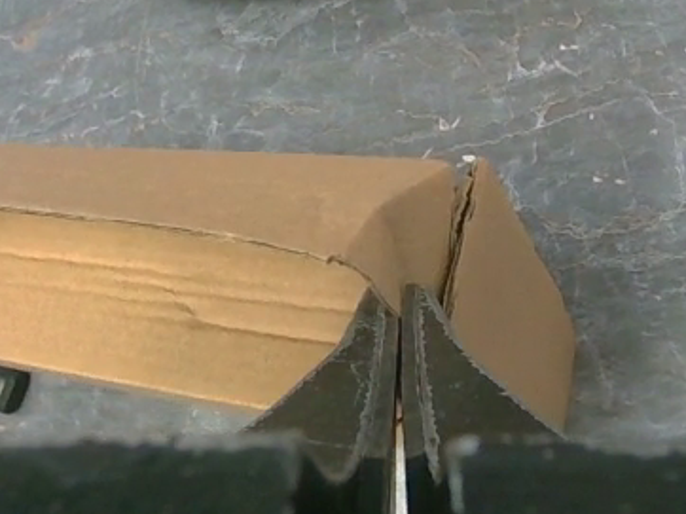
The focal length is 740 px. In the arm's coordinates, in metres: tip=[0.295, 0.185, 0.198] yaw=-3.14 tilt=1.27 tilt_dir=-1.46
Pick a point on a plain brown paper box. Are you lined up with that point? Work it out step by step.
Plain brown paper box: at (196, 274)
Going straight down, the gripper lands at: (404, 302)
Error right in the picture ≈ -0.061 m
Error up in the picture ≈ 0.015 m
Picture right, in the arm's axes = (cos(yaw), sin(yaw)) = (cos(-3.14), sin(-3.14)) = (-1.000, -0.002)
Picture up, in the arm's axes = (-sin(yaw), cos(yaw)) = (0.002, -1.000)
Move = error right · picture right + error up · picture up = -0.061 · (-1.000, -0.002) + 0.015 · (0.002, -1.000) = (0.061, -0.015) m
New position = tip + move = (0.295, 0.185) + (0.061, -0.015) = (0.356, 0.170) m
Length of the move = √(0.061² + (-0.015)²) = 0.063 m
Lined up (within 0.02 m)? 0.063 ≥ 0.02, so no
